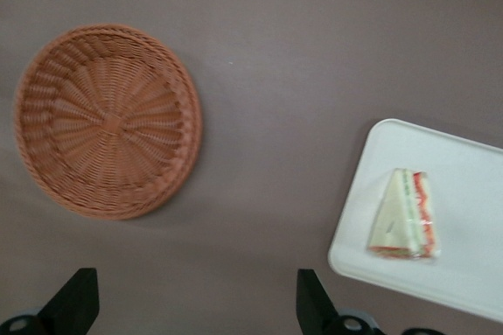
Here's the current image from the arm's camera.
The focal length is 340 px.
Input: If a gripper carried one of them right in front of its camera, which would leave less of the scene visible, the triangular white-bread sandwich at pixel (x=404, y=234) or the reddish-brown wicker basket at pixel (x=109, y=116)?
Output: the reddish-brown wicker basket
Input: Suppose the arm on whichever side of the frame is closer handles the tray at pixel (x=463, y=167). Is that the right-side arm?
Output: yes
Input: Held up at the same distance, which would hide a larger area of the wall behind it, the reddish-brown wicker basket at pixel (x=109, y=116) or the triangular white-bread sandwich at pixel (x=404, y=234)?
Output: the reddish-brown wicker basket
